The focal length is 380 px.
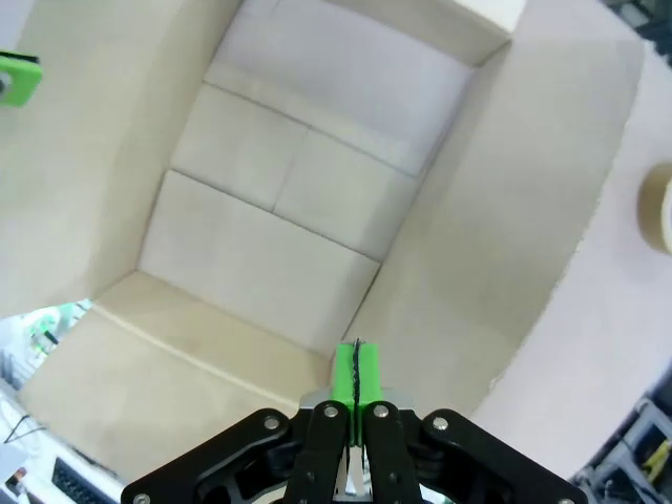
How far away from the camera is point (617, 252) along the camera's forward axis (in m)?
0.367

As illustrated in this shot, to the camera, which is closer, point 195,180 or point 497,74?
point 497,74

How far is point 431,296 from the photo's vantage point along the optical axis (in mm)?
248

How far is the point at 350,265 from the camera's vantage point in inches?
15.23

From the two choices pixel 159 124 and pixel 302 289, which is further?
pixel 302 289

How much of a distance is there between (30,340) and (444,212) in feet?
2.359

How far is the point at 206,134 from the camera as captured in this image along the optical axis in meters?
0.360

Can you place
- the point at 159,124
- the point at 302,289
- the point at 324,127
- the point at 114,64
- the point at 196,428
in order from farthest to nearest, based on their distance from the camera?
1. the point at 302,289
2. the point at 324,127
3. the point at 159,124
4. the point at 196,428
5. the point at 114,64

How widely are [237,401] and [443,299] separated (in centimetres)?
19.4

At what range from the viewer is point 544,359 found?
1.335 feet

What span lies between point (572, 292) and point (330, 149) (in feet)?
1.037

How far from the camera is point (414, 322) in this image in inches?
10.04

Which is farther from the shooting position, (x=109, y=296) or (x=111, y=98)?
(x=109, y=296)

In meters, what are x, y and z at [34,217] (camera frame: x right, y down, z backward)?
(-0.219, -0.032, -0.212)

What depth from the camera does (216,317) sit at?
39.1cm

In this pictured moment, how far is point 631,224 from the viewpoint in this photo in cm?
35.8

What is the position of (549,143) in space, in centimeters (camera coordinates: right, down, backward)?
(12.1, -6.7, -18.6)

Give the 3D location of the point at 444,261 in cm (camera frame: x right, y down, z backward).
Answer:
(7.1, 0.0, -24.5)

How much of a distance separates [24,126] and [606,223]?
54.3cm

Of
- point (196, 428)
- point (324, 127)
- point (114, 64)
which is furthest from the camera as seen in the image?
point (324, 127)

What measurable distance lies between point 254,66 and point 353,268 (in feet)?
0.752

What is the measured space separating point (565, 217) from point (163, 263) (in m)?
0.386

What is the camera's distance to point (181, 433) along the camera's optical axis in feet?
0.857
